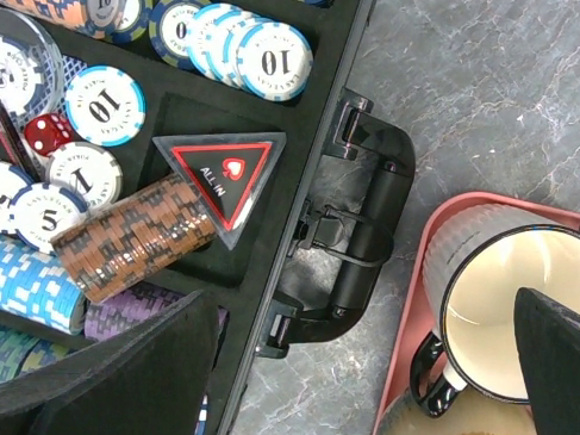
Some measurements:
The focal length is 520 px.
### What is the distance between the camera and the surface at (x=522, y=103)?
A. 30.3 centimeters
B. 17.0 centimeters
A

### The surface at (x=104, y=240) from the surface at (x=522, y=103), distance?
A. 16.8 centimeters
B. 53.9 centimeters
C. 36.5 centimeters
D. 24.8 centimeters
D

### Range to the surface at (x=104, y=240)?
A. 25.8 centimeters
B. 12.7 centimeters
A

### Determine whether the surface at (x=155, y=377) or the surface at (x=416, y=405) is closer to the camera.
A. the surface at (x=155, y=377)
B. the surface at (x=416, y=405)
A

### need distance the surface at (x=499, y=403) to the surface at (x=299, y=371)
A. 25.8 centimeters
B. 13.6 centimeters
B

